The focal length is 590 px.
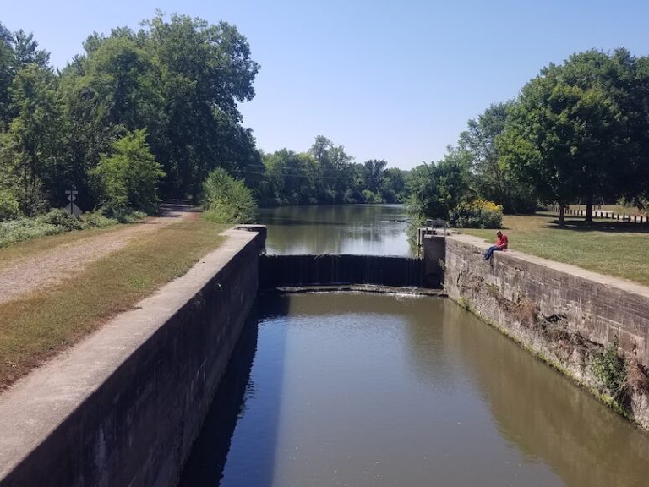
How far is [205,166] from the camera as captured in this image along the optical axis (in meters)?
47.9

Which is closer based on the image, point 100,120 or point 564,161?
point 564,161

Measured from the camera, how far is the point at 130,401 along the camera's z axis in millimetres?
6453

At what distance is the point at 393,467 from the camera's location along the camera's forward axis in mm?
9166

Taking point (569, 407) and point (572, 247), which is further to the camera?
point (572, 247)

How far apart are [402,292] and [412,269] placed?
58.8 inches

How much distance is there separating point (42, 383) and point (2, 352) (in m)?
1.04

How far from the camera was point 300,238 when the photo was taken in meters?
41.0

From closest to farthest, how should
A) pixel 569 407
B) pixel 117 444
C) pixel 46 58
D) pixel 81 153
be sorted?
pixel 117 444 → pixel 569 407 → pixel 81 153 → pixel 46 58

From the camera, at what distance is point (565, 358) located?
1307 cm

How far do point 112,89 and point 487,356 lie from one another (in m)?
39.0

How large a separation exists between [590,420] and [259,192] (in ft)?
219

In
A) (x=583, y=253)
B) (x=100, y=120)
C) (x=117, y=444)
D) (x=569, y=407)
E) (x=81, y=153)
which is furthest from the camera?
(x=100, y=120)

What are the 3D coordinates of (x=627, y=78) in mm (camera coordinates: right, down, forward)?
(16646, -9081, 31705)

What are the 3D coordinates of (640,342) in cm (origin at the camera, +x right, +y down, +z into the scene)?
(565, 177, 1030)

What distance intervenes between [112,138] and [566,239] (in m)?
26.9

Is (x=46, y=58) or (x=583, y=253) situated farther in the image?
(x=46, y=58)

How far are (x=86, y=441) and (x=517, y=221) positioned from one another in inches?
1387

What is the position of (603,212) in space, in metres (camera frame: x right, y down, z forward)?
(22.59, -2.50, 46.75)

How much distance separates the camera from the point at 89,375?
5994mm

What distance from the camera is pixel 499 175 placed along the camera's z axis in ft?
165

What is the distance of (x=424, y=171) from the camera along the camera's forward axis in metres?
36.0

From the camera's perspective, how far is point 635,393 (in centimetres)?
1045
